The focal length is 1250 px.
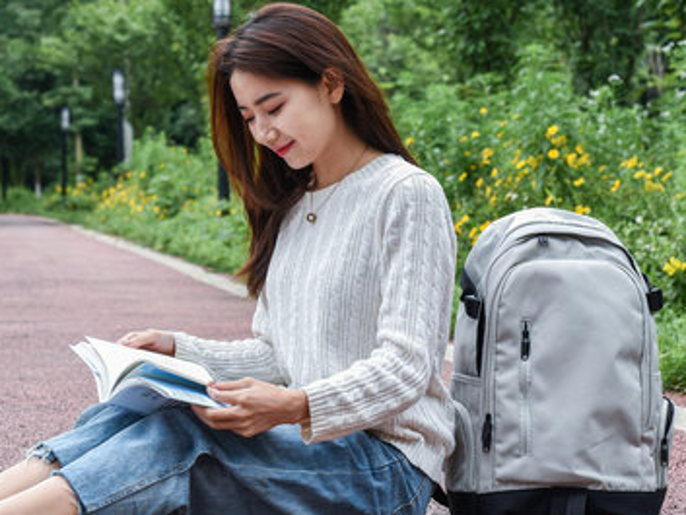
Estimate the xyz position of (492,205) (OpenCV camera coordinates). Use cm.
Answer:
(96, -34, 811)

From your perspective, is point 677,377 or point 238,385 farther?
point 677,377

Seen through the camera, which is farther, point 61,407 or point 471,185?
point 471,185

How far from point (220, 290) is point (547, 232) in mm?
7866

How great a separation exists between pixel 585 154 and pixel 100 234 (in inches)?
638

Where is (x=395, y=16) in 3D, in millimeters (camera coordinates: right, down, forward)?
(1297, -5969, 31071)

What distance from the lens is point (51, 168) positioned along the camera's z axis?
53.8 meters

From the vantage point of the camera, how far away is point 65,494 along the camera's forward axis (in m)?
2.49

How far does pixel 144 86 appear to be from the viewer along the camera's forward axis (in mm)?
35686

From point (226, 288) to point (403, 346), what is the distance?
326 inches

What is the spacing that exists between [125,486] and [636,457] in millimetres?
1184

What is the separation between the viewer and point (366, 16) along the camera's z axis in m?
30.9

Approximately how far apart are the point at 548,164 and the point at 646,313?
5127mm

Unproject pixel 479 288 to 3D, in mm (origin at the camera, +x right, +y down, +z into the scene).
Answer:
(325, 74, 3016)

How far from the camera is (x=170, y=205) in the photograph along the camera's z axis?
1991cm

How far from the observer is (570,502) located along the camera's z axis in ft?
9.60

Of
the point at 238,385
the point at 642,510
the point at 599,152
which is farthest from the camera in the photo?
the point at 599,152

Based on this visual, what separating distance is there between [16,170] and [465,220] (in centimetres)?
5185

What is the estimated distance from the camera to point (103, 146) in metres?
50.0

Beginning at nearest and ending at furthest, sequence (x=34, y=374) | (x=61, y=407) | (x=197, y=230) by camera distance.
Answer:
(x=61, y=407) < (x=34, y=374) < (x=197, y=230)

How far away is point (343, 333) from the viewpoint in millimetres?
2803

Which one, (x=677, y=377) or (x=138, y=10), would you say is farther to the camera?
(x=138, y=10)

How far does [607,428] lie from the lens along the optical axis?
2.89 m
